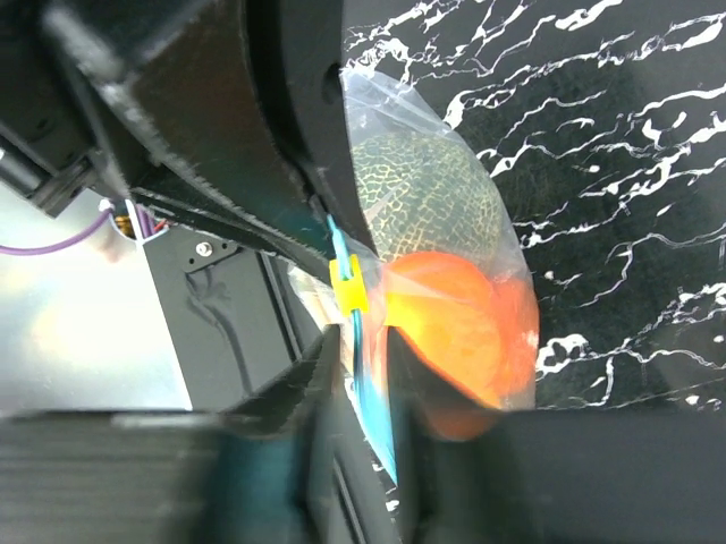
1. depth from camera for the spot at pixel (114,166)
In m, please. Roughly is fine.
0.09
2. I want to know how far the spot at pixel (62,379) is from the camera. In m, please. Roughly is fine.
0.49
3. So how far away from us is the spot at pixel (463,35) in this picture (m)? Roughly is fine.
0.38
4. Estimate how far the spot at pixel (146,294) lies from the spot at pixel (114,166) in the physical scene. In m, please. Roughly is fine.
0.41
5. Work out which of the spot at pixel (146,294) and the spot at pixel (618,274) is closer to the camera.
spot at pixel (618,274)
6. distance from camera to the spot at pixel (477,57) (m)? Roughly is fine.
0.37
